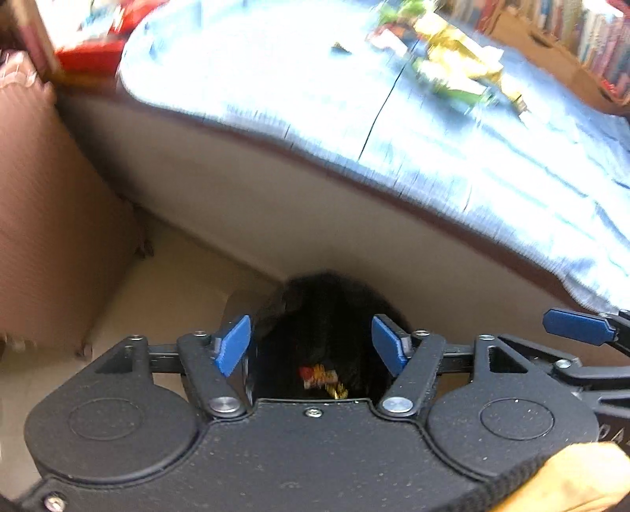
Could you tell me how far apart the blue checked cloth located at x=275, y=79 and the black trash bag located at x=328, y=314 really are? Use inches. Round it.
16
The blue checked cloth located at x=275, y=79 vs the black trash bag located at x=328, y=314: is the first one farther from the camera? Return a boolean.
False
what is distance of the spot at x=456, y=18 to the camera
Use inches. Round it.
19
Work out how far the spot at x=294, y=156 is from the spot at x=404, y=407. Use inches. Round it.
11
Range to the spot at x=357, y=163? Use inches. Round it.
10
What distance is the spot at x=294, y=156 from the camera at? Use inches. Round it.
11
